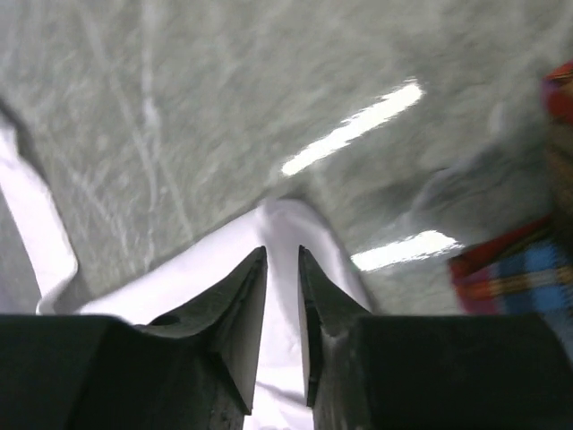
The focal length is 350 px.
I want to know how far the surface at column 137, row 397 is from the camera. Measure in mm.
37 millimetres
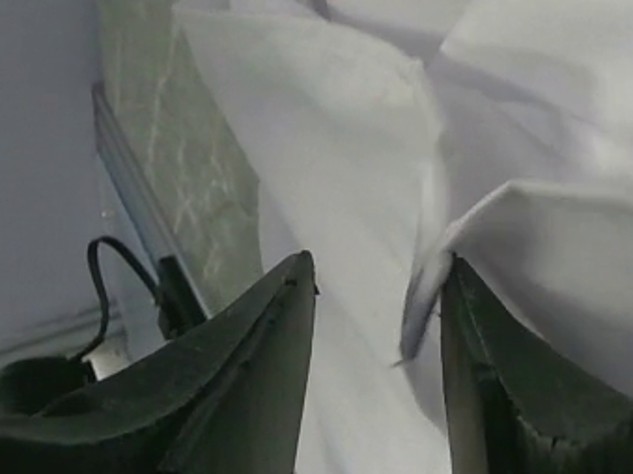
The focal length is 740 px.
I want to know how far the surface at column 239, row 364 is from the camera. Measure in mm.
92 millimetres
